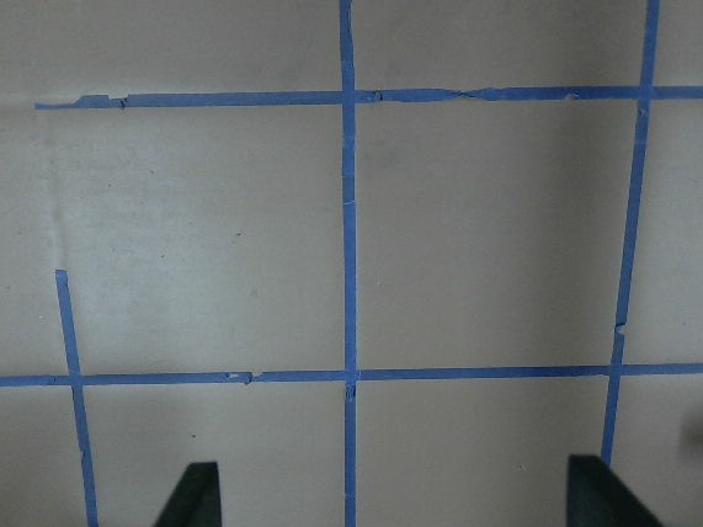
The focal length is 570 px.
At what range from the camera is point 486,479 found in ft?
1.787

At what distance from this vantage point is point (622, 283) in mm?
501

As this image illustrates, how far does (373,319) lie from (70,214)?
0.890 ft

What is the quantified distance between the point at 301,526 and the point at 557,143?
1.389 ft

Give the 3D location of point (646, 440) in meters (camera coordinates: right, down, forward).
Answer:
(0.277, 0.166, 0.537)

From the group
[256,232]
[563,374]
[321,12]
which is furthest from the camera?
[563,374]

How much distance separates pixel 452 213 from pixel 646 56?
196mm

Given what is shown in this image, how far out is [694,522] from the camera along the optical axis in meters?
0.560

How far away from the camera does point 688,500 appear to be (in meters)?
0.554

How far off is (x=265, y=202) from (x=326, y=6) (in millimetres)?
161

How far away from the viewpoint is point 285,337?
50.7 cm

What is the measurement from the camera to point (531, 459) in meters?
0.540

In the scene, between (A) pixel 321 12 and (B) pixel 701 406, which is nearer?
(A) pixel 321 12

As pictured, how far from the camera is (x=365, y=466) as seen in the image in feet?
1.768

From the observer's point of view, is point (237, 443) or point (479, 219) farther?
point (237, 443)

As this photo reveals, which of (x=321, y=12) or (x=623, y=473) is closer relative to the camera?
(x=321, y=12)

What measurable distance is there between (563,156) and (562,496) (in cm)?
32.3

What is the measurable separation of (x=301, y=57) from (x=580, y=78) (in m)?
0.223

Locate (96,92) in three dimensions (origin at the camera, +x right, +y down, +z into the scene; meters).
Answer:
(-0.203, -0.136, 0.455)

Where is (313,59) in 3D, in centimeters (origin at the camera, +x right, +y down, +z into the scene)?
(-3.0, -16.1, 45.2)

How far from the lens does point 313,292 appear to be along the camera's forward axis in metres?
0.498

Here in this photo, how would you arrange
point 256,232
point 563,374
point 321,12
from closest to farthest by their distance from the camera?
point 321,12
point 256,232
point 563,374

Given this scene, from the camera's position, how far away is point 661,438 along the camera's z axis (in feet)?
1.763
